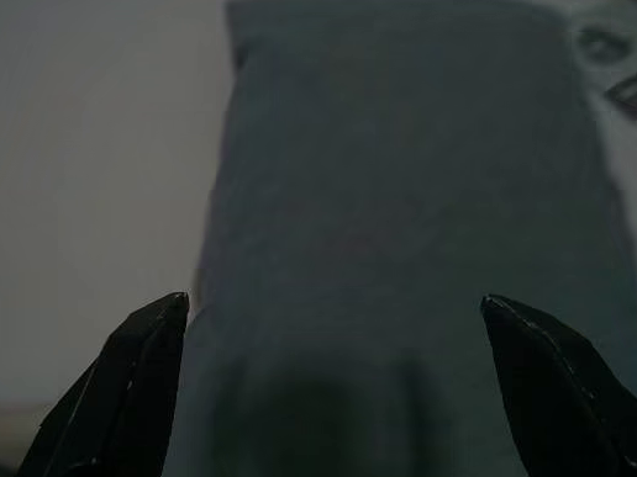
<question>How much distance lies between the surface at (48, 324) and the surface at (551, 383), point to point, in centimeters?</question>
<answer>about 33.6 cm</answer>
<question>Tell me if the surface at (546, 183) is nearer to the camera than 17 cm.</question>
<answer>no</answer>
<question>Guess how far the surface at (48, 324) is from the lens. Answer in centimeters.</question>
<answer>about 33.4 cm</answer>
